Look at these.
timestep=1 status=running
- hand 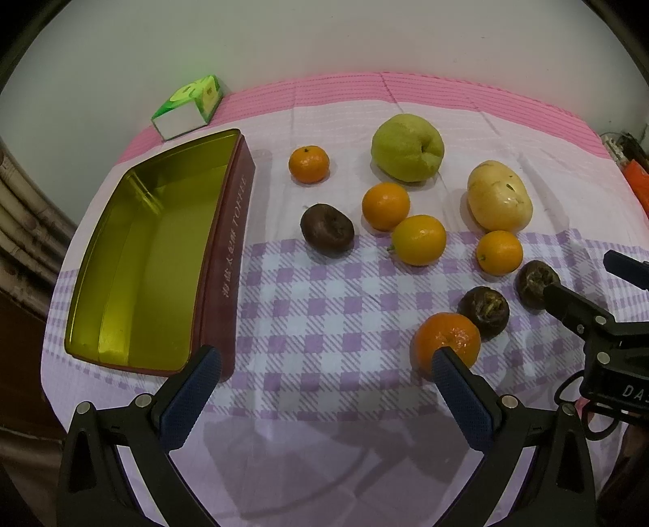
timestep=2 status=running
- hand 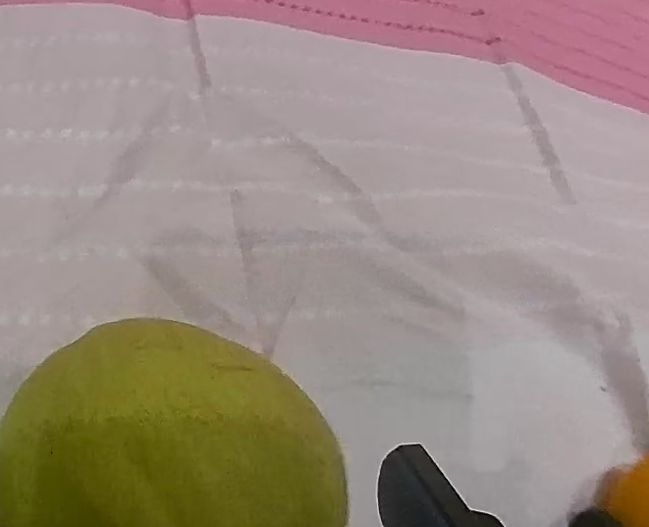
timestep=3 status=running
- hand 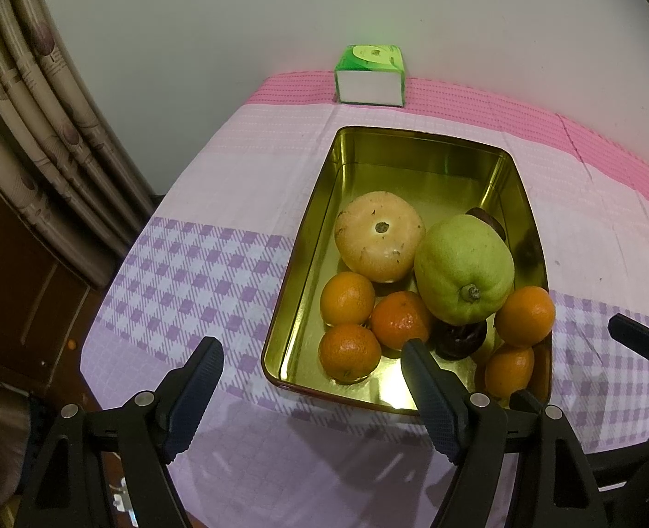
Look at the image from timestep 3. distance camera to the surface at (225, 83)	51.0 cm
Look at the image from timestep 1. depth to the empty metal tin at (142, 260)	21.4 cm
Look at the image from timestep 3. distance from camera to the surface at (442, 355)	18.2 cm
